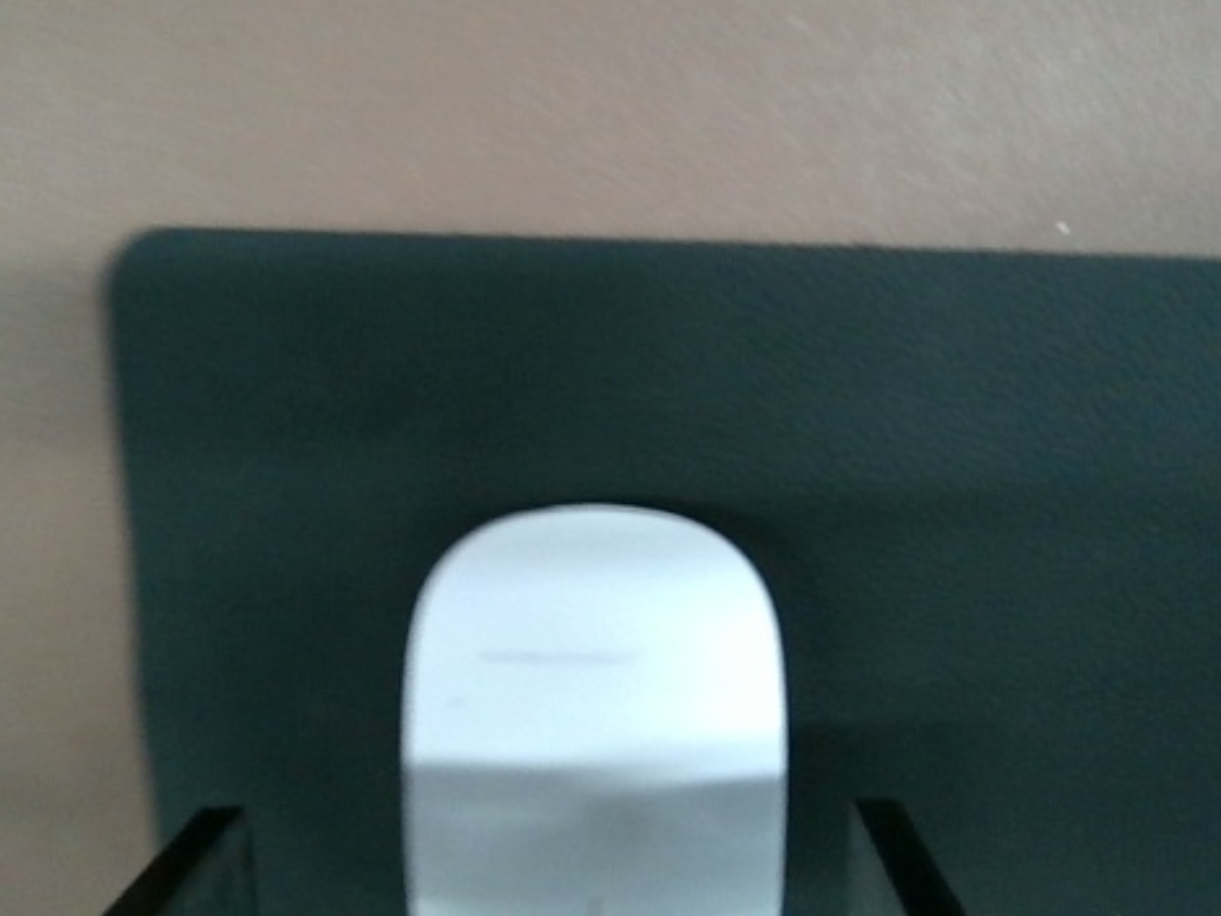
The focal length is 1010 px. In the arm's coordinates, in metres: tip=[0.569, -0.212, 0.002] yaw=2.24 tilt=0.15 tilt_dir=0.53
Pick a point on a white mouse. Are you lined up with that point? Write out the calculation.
White mouse: at (592, 690)
Going straight down, the gripper lands at: (556, 821)
Error right in the image: about 0.007 m
Error up in the image: about 0.026 m
Image right, in the arm's axes = (cos(yaw), sin(yaw)) = (cos(2.24), sin(2.24)) = (-0.620, 0.784)
Image up, in the arm's axes = (-sin(yaw), cos(yaw)) = (-0.784, -0.620)
Move = error right * image right + error up * image up = 0.007 * (-0.620, 0.784) + 0.026 * (-0.784, -0.620) = (-0.025, -0.011) m
Target = tip + move = (0.569, -0.212) + (-0.025, -0.011) = (0.544, -0.223) m
Distance to move = sqrt((-0.025)^2 + (-0.011)^2) = 0.027 m
Lined up (within 0.02 m)? 0.027 >= 0.02, so no
